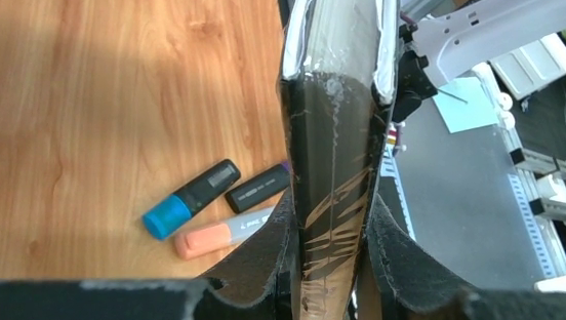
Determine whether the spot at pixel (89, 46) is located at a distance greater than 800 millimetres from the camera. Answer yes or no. no
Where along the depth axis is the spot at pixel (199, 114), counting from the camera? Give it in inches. 18.2 inches
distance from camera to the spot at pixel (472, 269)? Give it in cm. 61.6 centimetres
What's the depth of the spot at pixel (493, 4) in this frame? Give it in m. 0.423 metres
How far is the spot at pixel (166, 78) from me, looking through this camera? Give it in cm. 45.8 centimetres
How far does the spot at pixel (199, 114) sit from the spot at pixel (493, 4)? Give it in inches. 12.6 inches
